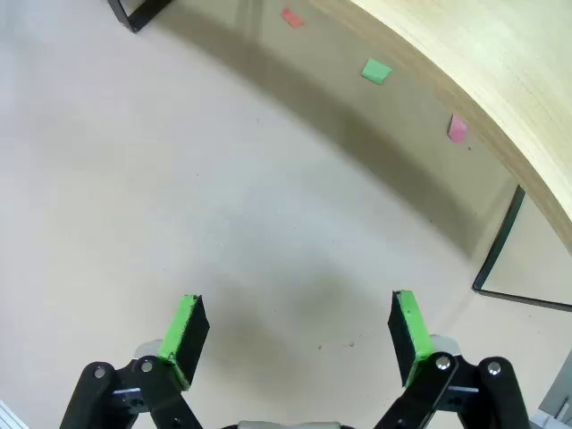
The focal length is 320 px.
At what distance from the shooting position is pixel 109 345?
225 mm

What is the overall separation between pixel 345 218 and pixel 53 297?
0.258m

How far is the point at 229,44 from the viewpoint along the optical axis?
0.816 ft

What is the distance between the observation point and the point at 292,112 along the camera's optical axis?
251 millimetres

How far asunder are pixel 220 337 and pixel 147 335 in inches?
2.33

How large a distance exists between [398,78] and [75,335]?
1.196ft

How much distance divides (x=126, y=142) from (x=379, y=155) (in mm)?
209

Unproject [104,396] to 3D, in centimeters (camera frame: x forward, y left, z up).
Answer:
(7.7, 5.5, -5.4)

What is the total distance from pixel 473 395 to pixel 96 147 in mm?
290

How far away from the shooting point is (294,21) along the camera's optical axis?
0.255 meters

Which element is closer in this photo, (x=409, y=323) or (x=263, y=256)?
(x=409, y=323)

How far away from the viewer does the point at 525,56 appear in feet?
0.333

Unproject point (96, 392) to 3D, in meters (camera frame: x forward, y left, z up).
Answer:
(0.075, 0.057, -0.052)

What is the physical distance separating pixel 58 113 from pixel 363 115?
0.273m

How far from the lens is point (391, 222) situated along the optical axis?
0.834 feet

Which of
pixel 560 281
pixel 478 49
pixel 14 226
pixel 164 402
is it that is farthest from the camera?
pixel 560 281

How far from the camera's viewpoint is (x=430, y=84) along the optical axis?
0.351 ft

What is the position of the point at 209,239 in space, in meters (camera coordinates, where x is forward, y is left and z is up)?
(0.239, 0.058, -0.014)

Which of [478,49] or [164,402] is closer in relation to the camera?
[164,402]

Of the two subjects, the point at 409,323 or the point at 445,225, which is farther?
the point at 445,225

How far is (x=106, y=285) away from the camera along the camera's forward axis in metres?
0.228

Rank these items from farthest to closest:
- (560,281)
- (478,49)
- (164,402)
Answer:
(560,281) > (478,49) > (164,402)

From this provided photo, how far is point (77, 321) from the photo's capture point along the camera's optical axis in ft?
0.732
